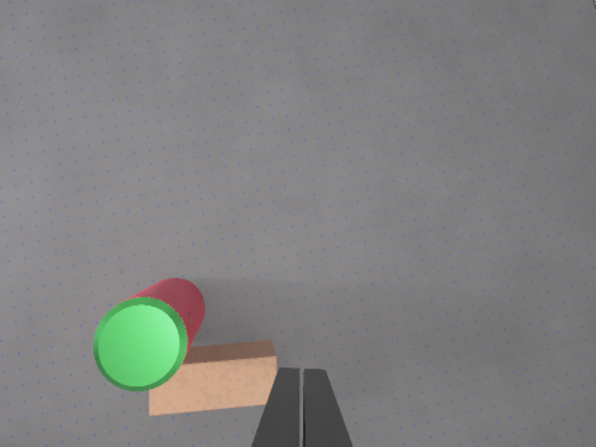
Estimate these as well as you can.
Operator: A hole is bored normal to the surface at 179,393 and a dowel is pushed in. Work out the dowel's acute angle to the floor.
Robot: 90 deg.
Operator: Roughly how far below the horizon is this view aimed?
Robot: 83 deg.
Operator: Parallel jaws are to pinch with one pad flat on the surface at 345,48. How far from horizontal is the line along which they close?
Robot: 90 deg.
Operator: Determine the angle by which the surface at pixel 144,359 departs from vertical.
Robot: 90 deg.
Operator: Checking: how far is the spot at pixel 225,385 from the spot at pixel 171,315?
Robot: 105 mm.
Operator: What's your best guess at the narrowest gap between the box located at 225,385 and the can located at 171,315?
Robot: 6 mm.
